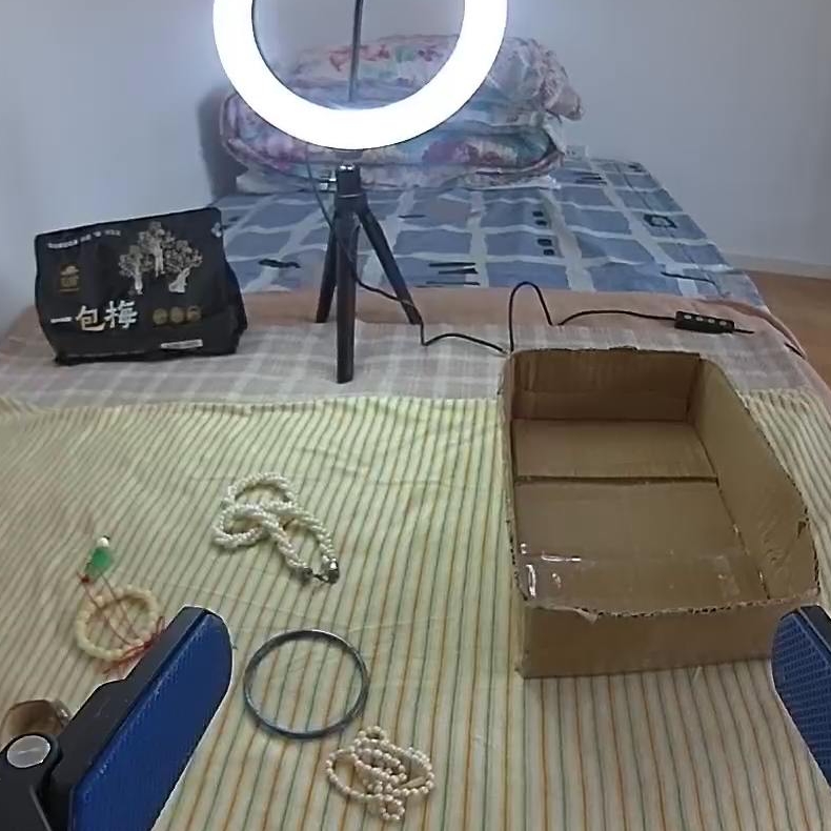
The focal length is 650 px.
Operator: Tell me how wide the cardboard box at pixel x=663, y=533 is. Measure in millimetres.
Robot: 190 millimetres
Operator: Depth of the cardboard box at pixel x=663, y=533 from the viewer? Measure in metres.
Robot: 0.423 metres
